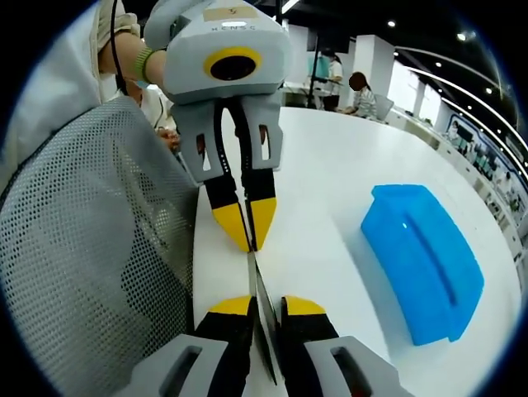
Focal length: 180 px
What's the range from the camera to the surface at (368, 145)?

Its depth is about 368 mm.

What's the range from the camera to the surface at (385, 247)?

Its depth is about 136 mm.

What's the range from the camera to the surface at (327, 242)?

Its depth is about 163 mm.

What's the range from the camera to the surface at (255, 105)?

Its depth is about 112 mm.

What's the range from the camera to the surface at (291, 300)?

Its depth is about 98 mm.

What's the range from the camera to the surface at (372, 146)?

Its depth is about 369 mm.

